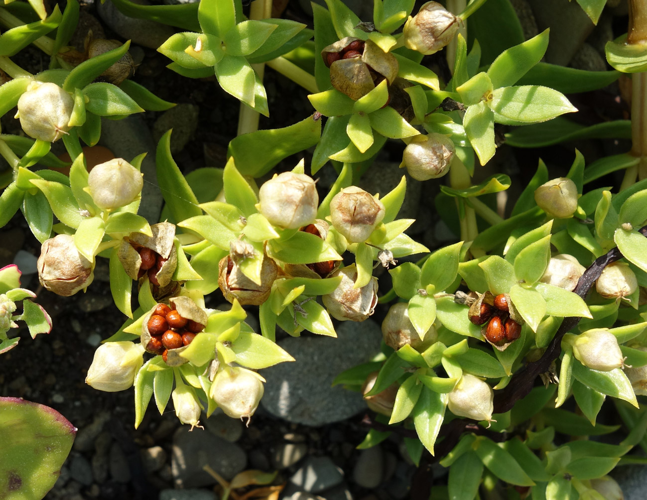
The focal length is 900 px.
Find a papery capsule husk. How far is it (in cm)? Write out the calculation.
Position in the image: (360, 68)
Endpoints: (330, 70), (398, 65)
Apparent span = √((398 - 330)² + (70 - 65)²) = 68 px
Real span ≈ 1.0 cm
Distance = focal length × real span / apparent span = 900 × 1.0 / 68 = 13.2 cm
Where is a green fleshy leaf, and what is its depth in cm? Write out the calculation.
Position in the image: (528, 104)
Endpoints: (489, 105), (576, 108)
Apparent span = √((576 - 489)² + (108 - 105)²) = 87 px
Real span ≈ 1.4 cm
Distance = focal length × real span / apparent span = 900 × 1.4 / 87 = 14.5 cm
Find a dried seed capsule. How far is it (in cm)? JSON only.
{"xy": [45, 111], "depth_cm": 13.3}
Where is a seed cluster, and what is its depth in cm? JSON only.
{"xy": [170, 330], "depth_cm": 13.1}
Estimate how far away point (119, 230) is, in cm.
13.2
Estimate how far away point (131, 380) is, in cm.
13.6
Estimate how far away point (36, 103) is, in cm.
13.3
